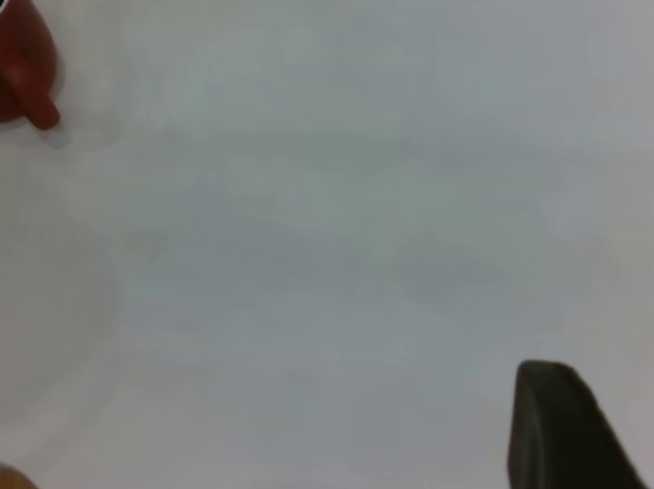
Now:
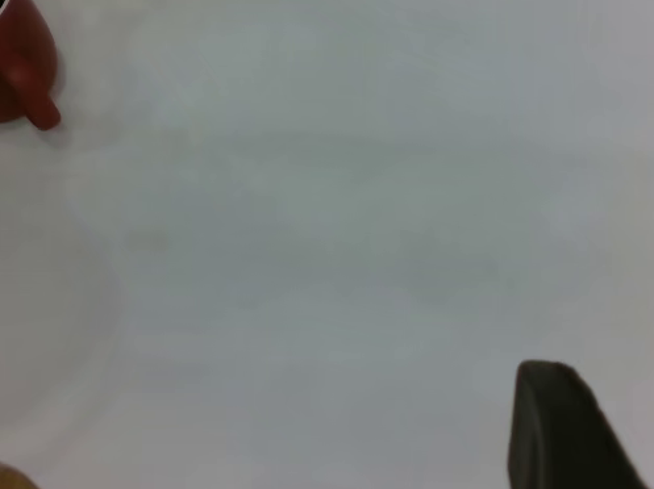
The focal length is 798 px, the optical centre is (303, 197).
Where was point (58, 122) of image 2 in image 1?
[57, 122]
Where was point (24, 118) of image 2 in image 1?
[23, 118]
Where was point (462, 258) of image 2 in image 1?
[461, 258]
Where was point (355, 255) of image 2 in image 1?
[355, 255]
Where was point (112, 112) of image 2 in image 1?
[111, 111]
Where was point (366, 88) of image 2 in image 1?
[365, 88]
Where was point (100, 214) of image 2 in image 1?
[99, 214]
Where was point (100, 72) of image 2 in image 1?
[99, 72]
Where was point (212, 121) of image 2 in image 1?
[211, 121]
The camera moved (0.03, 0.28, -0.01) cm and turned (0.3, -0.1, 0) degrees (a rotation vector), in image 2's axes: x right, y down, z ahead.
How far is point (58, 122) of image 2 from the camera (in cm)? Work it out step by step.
In image 1: (57, 122)
Lens distortion: small
Without the rotation = (57, 122) rotated by (-0.3, 0.1, 0) degrees = (59, 126)
Parallax in y = 126 - 122 = 4 px, too small to triangulate
Depth by eye ≈ 55.8 cm
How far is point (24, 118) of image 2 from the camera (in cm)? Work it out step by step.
In image 1: (23, 118)
Lens distortion: small
Without the rotation = (23, 118) rotated by (-0.3, 0.1, 0) degrees = (25, 122)
Parallax in y = 122 - 118 = 4 px, too small to triangulate
Depth by eye ≈ 57.1 cm
